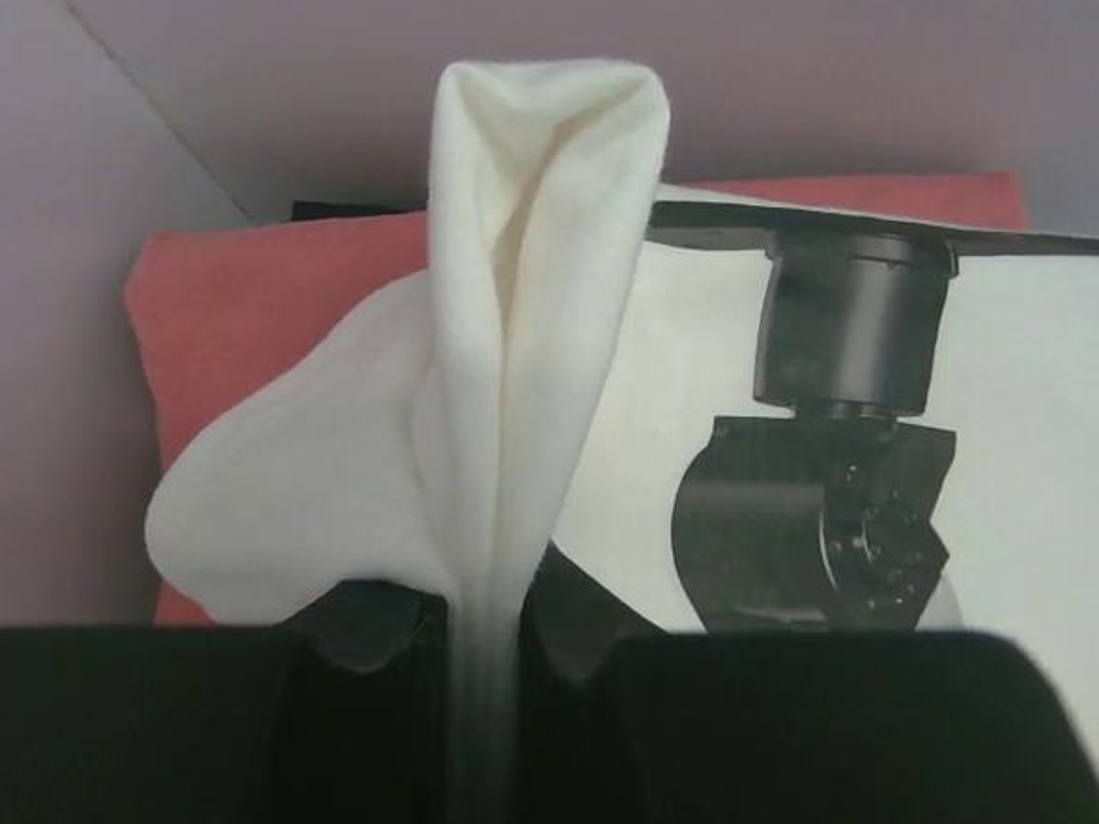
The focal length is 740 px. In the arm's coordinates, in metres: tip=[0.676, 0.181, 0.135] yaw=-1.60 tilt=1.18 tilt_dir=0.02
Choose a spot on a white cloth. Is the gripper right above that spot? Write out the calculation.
White cloth: pixel (528, 391)
Going straight down, the gripper lands at: (479, 504)
Error right in the picture ≈ 0.013 m
Error up in the picture ≈ 0.005 m
Picture right, in the arm's axes = (cos(yaw), sin(yaw)) = (cos(-1.60), sin(-1.60)) = (-0.029, -1.000)
Picture up, in the arm's axes = (-sin(yaw), cos(yaw)) = (1.000, -0.029)
Move = error right * picture right + error up * picture up = 0.013 * (-0.029, -1.000) + 0.005 * (1.000, -0.029) = (0.005, -0.013) m
New position = tip + move = (0.676, 0.181) + (0.005, -0.013) = (0.681, 0.168) m
Distance to move = sqrt(0.005^2 + (-0.013)^2) = 0.014 m
Lined up (within 0.02 m)? 0.014 < 0.02, so yes
